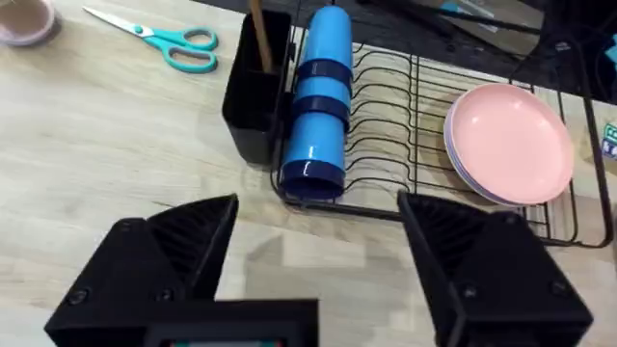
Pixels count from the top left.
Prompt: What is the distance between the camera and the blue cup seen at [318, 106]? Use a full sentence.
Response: From the lens, the blue cup seen at [318, 106] is about 15.9 in away.

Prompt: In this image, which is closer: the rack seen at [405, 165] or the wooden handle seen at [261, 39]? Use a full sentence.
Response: Comparing the rack seen at [405, 165] and the wooden handle seen at [261, 39], the smaller distance from the camera belongs to the wooden handle.

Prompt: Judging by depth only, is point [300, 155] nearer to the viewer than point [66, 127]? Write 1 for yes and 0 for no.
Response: 1

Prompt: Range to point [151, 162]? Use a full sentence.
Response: The estimated depth of point [151, 162] from the camera is 17.6 in.

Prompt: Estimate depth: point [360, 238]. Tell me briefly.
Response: In camera coordinates, point [360, 238] has a depth of 17.9 in.

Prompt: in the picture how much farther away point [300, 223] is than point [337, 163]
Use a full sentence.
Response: With point [337, 163] set to zero depth, point [300, 223] sits at 2.3 in.

